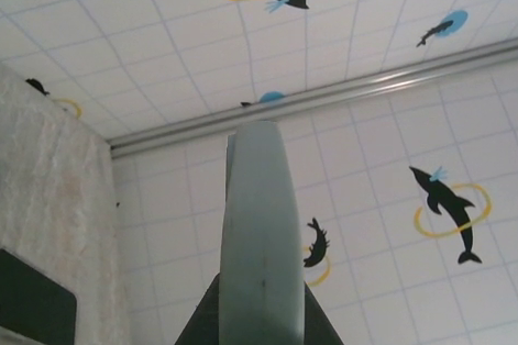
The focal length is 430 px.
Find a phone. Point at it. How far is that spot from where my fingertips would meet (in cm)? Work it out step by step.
Where the fingertips would meet: pixel (257, 294), depth ≈ 9.6 cm
Phone: pixel (19, 303), depth ≈ 40.6 cm
Forward = object depth - fingertip depth = 40.6 - 9.6 = 31.0 cm
Right of the fingertips ≈ -22.2 cm
Down from the fingertips ≈ 11.7 cm
Distance = sqrt(forward^2 + right^2 + down^2) = sqrt(31.0^2 + (-22.2)^2 + 11.7^2) = 39.9 cm
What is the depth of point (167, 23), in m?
0.534
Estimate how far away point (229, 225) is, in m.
0.069
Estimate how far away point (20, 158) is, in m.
0.487
